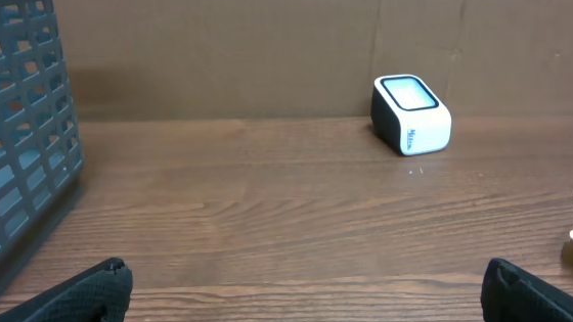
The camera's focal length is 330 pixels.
Of the spot at (x=207, y=308) and the spot at (x=417, y=238), the shallower in depth is the spot at (x=207, y=308).
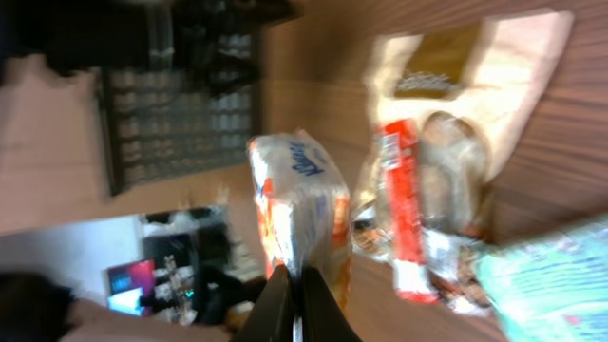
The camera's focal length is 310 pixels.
Of the spot at (x=426, y=255) and the spot at (x=173, y=156), the shallower in depth is the spot at (x=426, y=255).
